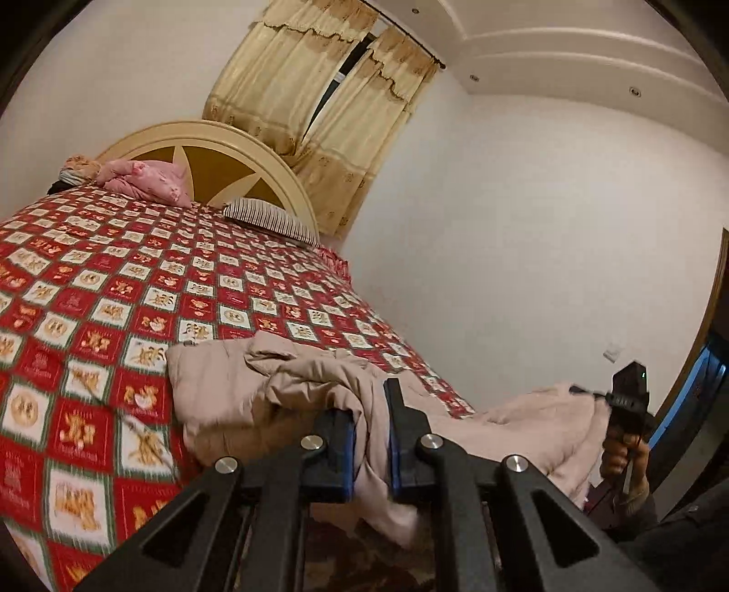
Would you say the spot at pixel [251, 98] lies more than 0.7 metres from where the camera is? Answer: yes
Which of these is closer to the viewer: the spot at pixel [533, 380] or the spot at pixel [379, 465]? Answer: spot at pixel [379, 465]
How far apart are the spot at pixel [533, 380] and the spot at pixel [160, 151] in real space, point to point (m)? Leave out the unit. Answer: 2.58
Given the spot at pixel [538, 224] and the spot at pixel [576, 287], return the one closer to the camera. Answer: spot at pixel [576, 287]
How far back from the lens is the spot at pixel [160, 151] (m)? Leave out the unit. Answer: 1.14
